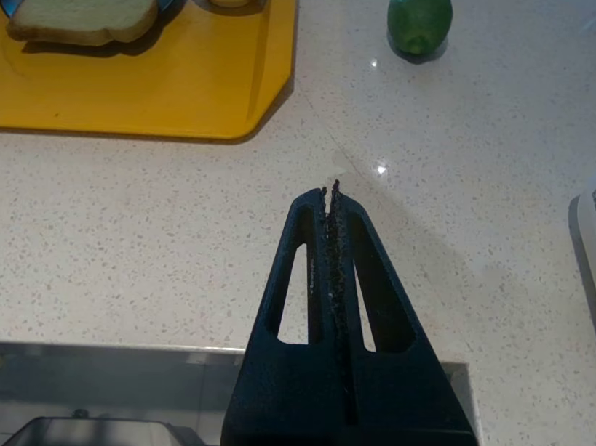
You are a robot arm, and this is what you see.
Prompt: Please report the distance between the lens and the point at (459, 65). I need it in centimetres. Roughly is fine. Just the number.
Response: 49

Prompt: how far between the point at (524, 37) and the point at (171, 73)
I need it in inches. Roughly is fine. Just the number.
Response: 15

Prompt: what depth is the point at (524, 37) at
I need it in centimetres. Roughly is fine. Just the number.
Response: 52

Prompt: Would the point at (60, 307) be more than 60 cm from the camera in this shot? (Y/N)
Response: N

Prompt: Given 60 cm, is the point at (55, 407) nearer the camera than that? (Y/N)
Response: N

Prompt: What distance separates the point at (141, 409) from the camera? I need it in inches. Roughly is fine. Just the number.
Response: 41

